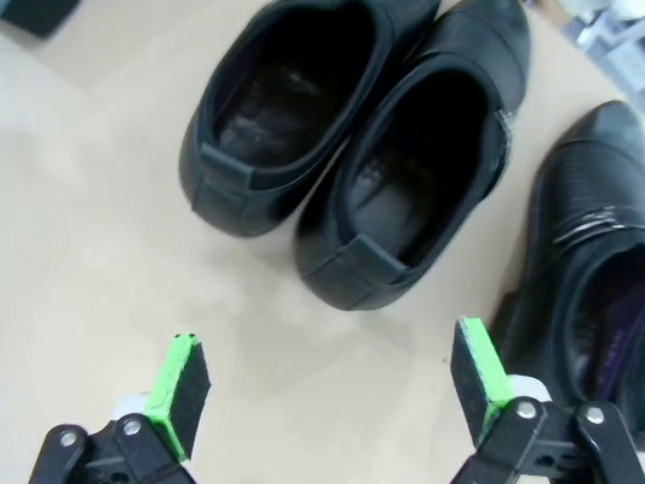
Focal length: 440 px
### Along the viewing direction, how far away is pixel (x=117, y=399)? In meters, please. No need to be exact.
The camera is 0.24 m from pixel (x=117, y=399).

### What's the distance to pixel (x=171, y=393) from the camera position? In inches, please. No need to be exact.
4 in or so.

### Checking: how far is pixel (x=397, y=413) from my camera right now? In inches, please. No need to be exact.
It's roughly 11 in from the lens.

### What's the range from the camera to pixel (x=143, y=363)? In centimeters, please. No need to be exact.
25 cm, roughly.

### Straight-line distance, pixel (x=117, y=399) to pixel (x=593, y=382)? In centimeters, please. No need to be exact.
I'd say 31 cm.

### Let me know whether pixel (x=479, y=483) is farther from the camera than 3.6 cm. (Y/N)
Y

